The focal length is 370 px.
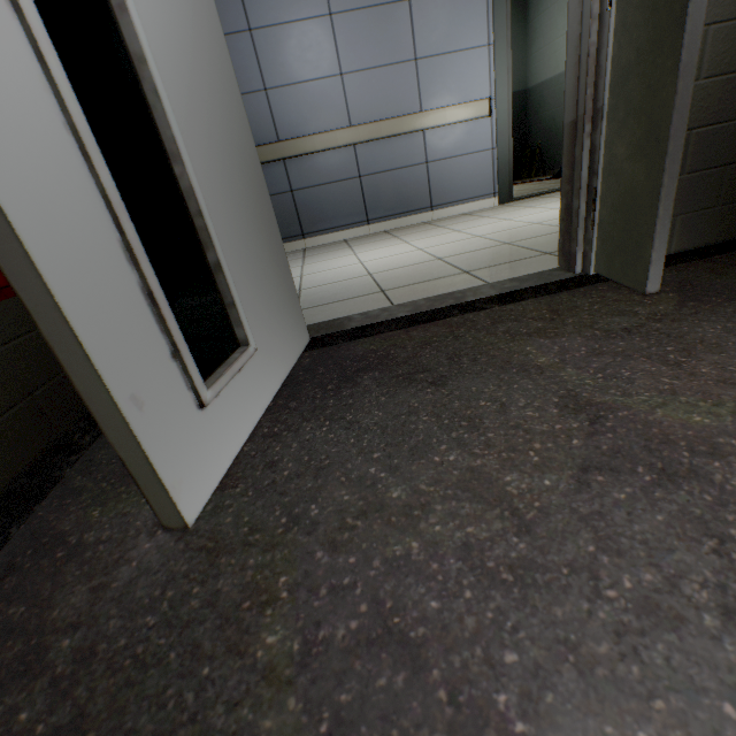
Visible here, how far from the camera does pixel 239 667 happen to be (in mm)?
519

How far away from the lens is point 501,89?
4.12m

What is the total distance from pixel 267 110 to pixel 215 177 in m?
3.74

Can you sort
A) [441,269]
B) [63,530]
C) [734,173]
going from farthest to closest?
[441,269]
[734,173]
[63,530]

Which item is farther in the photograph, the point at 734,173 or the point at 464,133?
the point at 464,133

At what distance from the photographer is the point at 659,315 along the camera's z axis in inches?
47.8

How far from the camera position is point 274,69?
3.80 meters

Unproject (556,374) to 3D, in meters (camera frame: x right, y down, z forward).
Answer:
(0.52, 0.02, 1.02)

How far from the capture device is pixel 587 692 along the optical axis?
0.43m

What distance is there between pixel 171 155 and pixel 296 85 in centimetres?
393

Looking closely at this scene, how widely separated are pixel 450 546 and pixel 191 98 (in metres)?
1.20

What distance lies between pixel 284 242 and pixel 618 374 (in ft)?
13.8

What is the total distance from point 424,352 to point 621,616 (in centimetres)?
91

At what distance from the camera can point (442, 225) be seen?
13.1 feet

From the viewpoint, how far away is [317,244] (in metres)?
4.55

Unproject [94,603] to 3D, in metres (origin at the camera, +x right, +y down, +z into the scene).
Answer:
(-0.49, 0.42, 0.66)

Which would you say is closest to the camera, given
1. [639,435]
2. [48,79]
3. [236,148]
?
[48,79]

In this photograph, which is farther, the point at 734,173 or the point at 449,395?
the point at 734,173

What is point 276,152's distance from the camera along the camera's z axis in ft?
13.3

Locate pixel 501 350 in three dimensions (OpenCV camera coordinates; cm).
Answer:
(44, -6, 121)

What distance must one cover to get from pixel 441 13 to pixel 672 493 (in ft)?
16.4

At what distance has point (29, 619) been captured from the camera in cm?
65

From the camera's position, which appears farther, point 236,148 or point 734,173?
point 734,173
